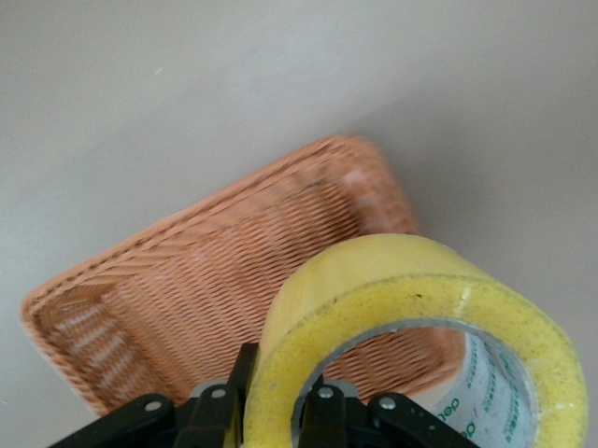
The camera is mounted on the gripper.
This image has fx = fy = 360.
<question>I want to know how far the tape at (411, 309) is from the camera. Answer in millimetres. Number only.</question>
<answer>114</answer>
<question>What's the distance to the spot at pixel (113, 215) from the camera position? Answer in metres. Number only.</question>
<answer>0.350</answer>
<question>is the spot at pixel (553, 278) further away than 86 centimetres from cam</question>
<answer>no</answer>
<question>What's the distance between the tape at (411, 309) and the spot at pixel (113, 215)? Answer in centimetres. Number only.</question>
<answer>32.3</answer>
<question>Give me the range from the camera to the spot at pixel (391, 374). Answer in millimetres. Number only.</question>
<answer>343</answer>
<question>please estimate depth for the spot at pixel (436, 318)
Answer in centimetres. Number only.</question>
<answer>11.6</answer>
